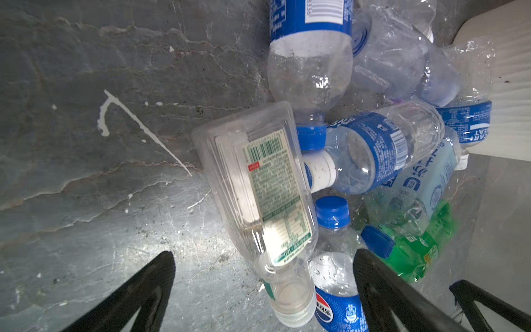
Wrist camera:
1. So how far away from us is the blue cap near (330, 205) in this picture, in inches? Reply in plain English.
The distance from the camera to the blue cap near (330, 205) is 6.7in.
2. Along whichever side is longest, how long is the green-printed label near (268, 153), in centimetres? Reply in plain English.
Based on the photo, the length of the green-printed label near (268, 153) is estimated at 7.5cm.
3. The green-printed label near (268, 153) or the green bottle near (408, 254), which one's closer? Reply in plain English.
Looking at the green bottle near (408, 254) and the green-printed label near (268, 153), the camera sits closer to the green-printed label.
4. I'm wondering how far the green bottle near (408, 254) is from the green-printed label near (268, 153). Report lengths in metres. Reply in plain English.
The direct distance between the green-printed label near (268, 153) and the green bottle near (408, 254) works out to 0.225m.
